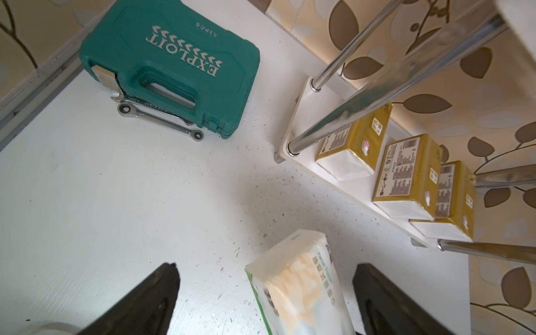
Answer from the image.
The along-axis distance from the fingertips to the green tool case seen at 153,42 works out to 294mm.
From the current fingertip position, the wrench seen at 127,109 is reached by moving 237mm left, 25mm up and 262mm forward.
The side of the gripper that the green tool case is on is the left.
